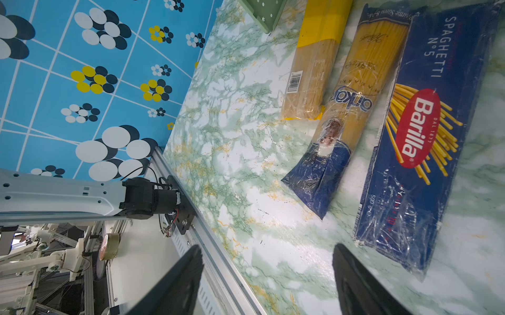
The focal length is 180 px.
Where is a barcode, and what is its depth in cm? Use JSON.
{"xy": [295, 78], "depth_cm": 30.8}
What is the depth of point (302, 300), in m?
0.259
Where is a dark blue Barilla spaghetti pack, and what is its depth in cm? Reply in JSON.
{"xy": [451, 36], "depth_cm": 18.8}
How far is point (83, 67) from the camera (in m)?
0.511
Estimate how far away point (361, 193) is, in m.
0.240
